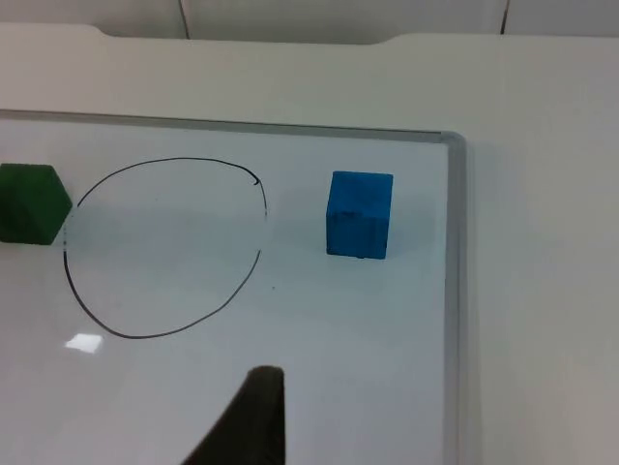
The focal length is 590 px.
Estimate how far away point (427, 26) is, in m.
0.72
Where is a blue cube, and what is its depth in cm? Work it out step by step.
Position in the image: (360, 213)
Opposite edges: (354, 256), (361, 172)
Span in the image = √((361 − 354)² + (256 − 172)²) = 84 px
Physical span ≈ 6.8 cm
Depth = focal length × physical span / span in the image = 590 × 6.8 / 84 = 47.8 cm
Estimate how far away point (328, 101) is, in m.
0.63
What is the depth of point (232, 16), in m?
0.75
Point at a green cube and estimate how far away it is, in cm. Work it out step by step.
Position in the image: (32, 203)
Opposite edges: (36, 165), (36, 244)
Span in the image = 244 − 165 = 79 px
Physical span ≈ 6.8 cm
Depth = focal length × physical span / span in the image = 590 × 6.8 / 79 = 50.8 cm
